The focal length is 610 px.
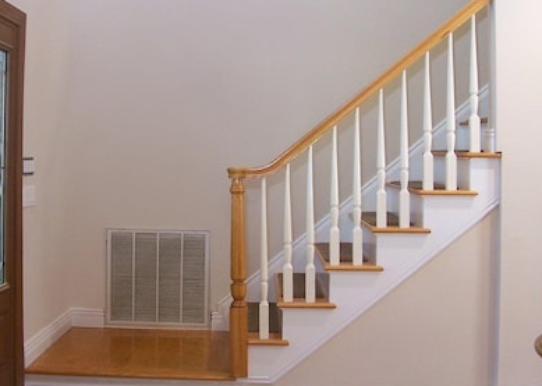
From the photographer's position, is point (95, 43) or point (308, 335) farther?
point (95, 43)

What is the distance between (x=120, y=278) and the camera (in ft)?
14.2

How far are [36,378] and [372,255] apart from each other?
78.9 inches

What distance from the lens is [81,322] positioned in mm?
4350

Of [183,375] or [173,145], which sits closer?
[183,375]

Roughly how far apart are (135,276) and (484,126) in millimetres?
2550

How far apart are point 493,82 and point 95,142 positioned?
2630 millimetres

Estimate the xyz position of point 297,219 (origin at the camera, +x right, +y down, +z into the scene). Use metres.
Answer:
(0.19, 0.18, 4.35)

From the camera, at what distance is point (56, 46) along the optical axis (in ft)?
12.9

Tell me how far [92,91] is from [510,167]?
2764mm

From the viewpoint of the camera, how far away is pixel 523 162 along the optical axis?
3339mm

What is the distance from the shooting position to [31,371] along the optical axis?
136 inches

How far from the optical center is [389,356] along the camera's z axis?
3452 mm

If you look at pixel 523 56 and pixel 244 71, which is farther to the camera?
pixel 244 71

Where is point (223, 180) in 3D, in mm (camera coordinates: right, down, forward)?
(-332, -90, 4295)

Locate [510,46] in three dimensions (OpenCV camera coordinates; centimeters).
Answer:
(129, -79, 330)

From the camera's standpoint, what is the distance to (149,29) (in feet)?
13.9

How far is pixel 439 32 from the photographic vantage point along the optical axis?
3310mm

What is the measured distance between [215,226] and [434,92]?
1.80m

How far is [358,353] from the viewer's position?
11.3 feet

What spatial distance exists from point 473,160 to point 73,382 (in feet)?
8.30
